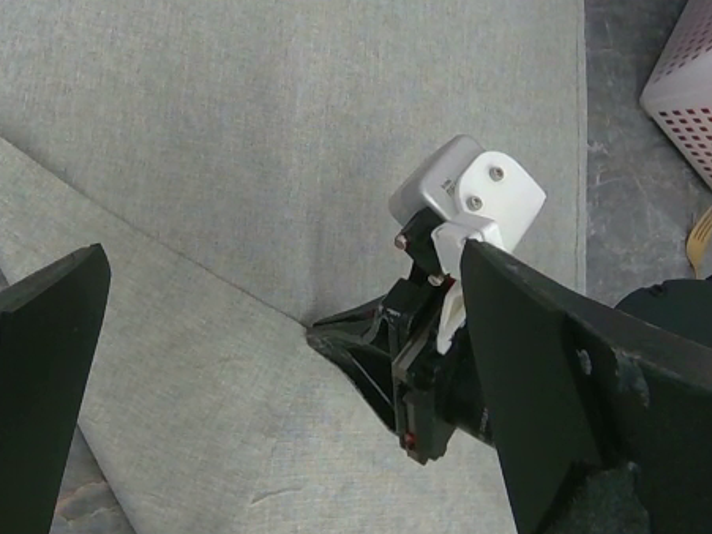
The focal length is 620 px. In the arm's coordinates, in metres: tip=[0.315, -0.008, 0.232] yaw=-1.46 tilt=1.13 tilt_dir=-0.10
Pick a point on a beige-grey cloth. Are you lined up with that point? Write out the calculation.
Beige-grey cloth: pixel (194, 45)
Spot straight below the gripper: (124, 289)
Gap right in the picture ≈ 0.036 m
Gap up in the picture ≈ 0.151 m
Picture right, in the arm's axes = (cos(yaw), sin(yaw)) = (cos(-1.46), sin(-1.46)) = (0.111, -0.994)
Picture up, in the arm's axes = (-sin(yaw), cos(yaw)) = (0.994, 0.111)
Move = gap right · picture right + gap up · picture up = 0.036 · (0.111, -0.994) + 0.151 · (0.994, 0.111) = (0.154, -0.019) m
New position = tip + move = (0.315, -0.008) + (0.154, -0.019) = (0.469, -0.027) m
Length of the move = √(0.154² + (-0.019)²) = 0.155 m
Lined up (within 0.02 m)? 0.155 ≥ 0.02, so no
